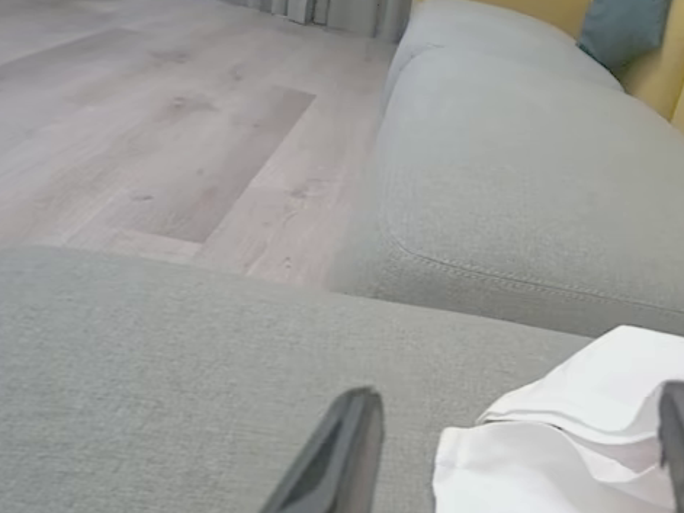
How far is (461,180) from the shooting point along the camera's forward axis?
0.728 m

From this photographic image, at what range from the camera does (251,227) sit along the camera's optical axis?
142.2 cm

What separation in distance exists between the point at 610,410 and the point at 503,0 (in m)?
2.687

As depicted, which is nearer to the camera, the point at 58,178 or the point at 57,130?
the point at 58,178

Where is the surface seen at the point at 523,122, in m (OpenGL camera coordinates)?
(0.242, 0.181, -0.952)

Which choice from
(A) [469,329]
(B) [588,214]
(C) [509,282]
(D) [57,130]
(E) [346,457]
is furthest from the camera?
(D) [57,130]

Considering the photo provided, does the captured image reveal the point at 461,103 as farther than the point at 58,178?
No

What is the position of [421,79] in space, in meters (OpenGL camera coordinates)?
(0.139, 0.301, -1.257)

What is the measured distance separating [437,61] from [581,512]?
1233mm

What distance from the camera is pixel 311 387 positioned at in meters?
0.343

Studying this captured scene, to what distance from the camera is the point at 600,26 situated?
1857mm

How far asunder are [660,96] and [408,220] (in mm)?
1243

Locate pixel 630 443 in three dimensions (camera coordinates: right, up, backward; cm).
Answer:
(10.8, -7.1, -25.0)

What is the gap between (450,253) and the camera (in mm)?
614

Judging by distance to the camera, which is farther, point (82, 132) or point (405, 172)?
point (82, 132)

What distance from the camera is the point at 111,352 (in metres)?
0.358

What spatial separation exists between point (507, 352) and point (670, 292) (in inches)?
11.17

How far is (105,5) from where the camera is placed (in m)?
3.065

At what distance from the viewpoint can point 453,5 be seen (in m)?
2.371

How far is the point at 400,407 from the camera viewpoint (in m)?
0.331

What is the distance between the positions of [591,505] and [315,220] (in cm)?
127.1

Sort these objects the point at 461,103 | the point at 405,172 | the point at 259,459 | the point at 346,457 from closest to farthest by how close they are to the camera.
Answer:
the point at 346,457 → the point at 259,459 → the point at 405,172 → the point at 461,103

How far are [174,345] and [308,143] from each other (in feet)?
5.341
